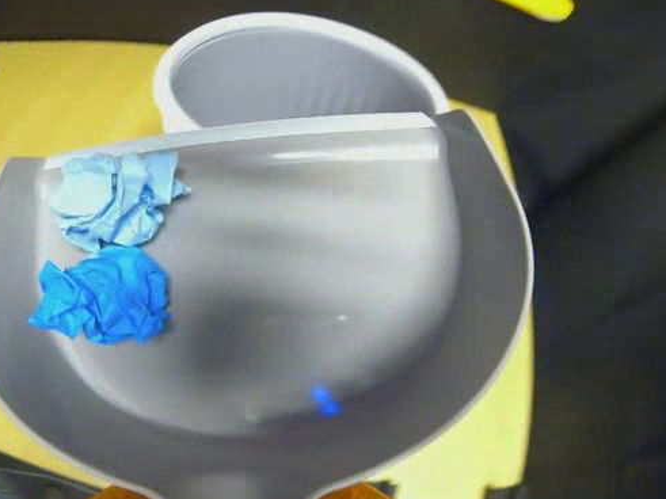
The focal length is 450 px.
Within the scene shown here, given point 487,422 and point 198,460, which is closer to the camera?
point 198,460

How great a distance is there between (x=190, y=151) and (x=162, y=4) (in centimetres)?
46.0

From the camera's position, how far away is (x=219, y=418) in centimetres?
13.2

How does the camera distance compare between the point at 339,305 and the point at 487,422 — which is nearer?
the point at 339,305

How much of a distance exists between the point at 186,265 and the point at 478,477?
35.9cm

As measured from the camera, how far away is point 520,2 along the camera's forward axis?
0.387 meters

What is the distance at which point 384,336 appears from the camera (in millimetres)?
150

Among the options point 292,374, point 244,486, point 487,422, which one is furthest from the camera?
point 487,422

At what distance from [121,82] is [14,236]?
43.8 cm

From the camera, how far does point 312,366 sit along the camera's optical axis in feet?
0.477

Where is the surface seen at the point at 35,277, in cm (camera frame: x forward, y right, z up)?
(14.2, -11.7, -1.2)

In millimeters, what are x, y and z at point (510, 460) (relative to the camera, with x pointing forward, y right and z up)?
(359, 190, -225)

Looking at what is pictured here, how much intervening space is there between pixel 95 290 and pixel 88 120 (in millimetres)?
401

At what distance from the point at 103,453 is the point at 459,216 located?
0.154 m

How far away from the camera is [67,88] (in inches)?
17.88

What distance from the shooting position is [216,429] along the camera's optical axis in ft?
0.424

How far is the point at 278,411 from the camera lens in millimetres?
136

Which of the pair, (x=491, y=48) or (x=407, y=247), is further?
(x=491, y=48)

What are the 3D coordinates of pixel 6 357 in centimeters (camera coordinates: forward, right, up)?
(11.0, -10.6, -4.1)

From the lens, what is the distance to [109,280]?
0.143 metres

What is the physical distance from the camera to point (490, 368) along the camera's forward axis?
4.58 inches

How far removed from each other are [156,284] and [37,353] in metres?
0.054

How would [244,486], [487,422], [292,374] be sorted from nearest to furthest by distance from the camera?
[244,486] < [292,374] < [487,422]
